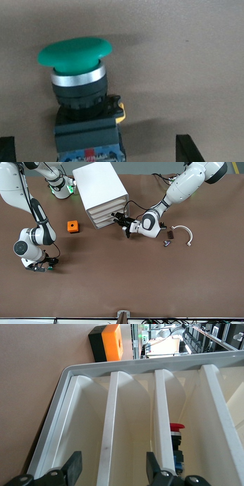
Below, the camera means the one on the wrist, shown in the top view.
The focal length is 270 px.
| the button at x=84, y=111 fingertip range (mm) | 33 |
